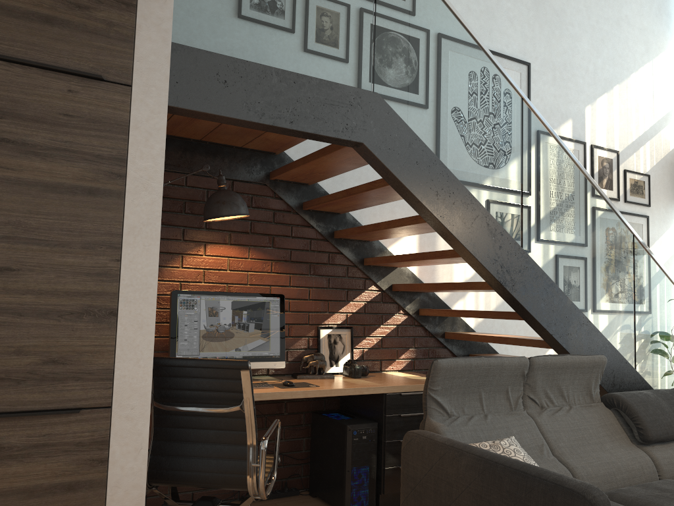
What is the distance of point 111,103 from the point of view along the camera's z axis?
6.87 ft

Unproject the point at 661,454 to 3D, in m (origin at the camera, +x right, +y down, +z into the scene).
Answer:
(1.77, 1.10, 3.17)

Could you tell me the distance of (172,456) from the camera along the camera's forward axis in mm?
2476

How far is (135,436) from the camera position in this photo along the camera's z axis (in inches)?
81.2

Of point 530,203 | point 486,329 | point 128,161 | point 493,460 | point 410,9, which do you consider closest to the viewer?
point 128,161

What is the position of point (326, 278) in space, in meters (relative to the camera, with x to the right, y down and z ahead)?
(-0.07, 0.18, 4.04)

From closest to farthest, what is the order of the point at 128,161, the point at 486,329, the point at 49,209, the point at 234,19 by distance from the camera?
the point at 49,209
the point at 128,161
the point at 234,19
the point at 486,329

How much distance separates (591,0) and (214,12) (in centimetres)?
459

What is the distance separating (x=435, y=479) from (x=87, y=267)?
5.45 ft

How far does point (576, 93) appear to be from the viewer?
549 centimetres

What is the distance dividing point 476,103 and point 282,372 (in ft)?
6.77

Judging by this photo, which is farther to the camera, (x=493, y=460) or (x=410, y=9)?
(x=410, y=9)

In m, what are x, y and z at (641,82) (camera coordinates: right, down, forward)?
(3.14, -1.76, 6.02)

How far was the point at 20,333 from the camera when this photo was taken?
6.26 feet

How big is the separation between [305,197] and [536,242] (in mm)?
1526

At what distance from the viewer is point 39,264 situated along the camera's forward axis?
1947mm

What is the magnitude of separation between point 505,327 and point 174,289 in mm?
2762

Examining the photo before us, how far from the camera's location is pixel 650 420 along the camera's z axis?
3239mm

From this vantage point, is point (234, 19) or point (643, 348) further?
point (643, 348)

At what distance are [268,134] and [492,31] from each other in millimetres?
2611

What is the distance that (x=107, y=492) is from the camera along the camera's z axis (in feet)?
6.59

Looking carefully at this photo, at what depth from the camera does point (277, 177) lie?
3.79 metres

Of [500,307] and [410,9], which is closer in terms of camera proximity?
[410,9]
